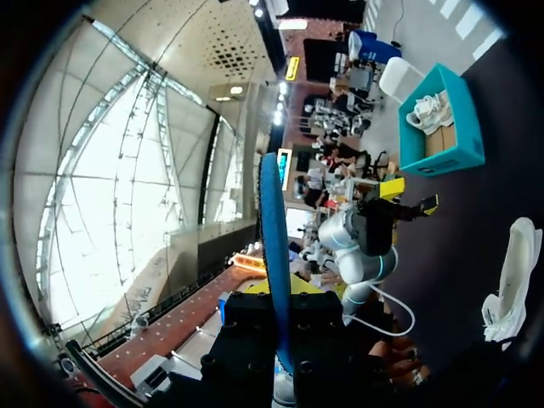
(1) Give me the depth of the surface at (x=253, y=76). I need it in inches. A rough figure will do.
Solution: 184
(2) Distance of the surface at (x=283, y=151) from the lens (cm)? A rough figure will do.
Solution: 664
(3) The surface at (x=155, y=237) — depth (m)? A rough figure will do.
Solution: 3.48
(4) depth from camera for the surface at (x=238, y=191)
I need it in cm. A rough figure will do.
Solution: 639
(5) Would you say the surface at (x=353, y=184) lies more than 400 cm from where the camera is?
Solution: no
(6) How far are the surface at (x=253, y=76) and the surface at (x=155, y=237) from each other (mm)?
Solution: 5638
